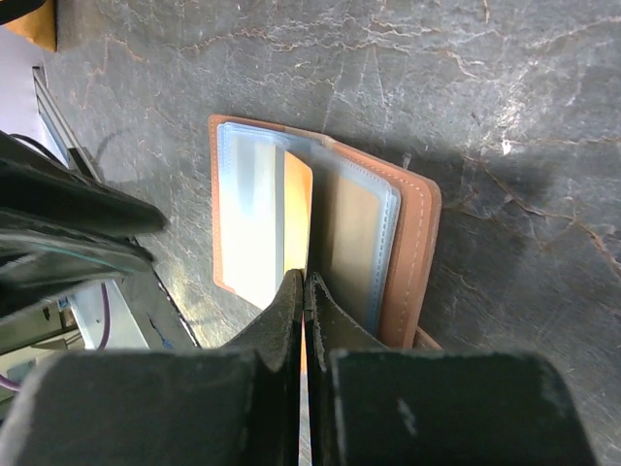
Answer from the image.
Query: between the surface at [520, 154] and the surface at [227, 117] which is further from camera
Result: The surface at [227, 117].
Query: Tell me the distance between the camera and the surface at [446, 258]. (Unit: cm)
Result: 13 cm.
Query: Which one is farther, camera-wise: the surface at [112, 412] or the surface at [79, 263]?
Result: The surface at [79, 263].
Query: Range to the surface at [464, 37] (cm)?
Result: 11 cm.
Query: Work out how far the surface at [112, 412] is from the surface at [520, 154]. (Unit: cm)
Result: 11 cm.
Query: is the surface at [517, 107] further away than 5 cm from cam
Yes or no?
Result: Yes.
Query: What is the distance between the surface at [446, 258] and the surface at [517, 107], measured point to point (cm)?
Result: 5 cm.
